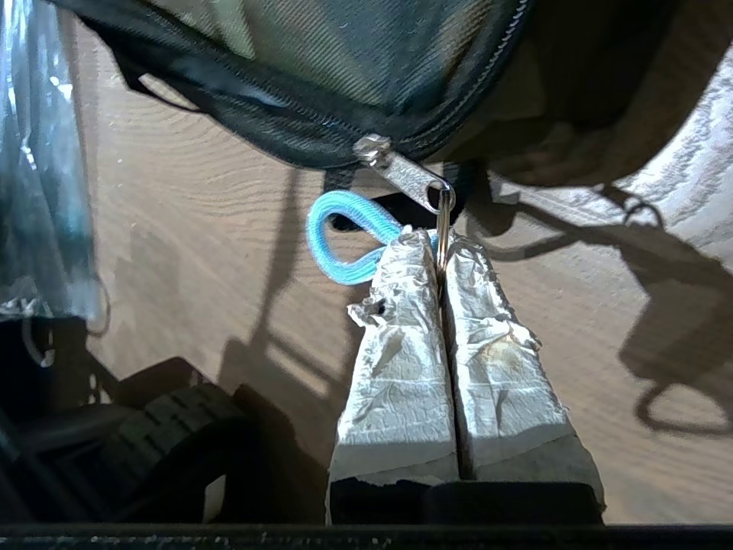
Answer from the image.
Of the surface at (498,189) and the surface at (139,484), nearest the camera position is the surface at (498,189).
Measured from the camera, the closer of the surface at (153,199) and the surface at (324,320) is the surface at (324,320).
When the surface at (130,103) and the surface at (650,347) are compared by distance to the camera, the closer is the surface at (650,347).
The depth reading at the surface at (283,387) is 0.45 m.
